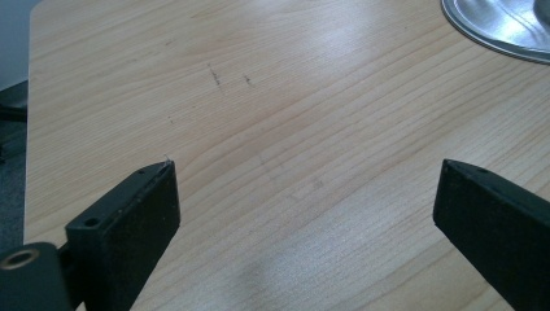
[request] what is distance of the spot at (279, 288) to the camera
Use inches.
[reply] 5.3 inches
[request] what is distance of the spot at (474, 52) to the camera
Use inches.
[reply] 7.7 inches
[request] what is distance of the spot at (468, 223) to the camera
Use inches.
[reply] 3.2 inches
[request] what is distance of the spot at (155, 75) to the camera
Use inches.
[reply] 9.3 inches
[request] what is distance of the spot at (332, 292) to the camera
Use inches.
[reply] 5.1 inches
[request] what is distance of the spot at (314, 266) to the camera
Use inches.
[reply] 5.4 inches
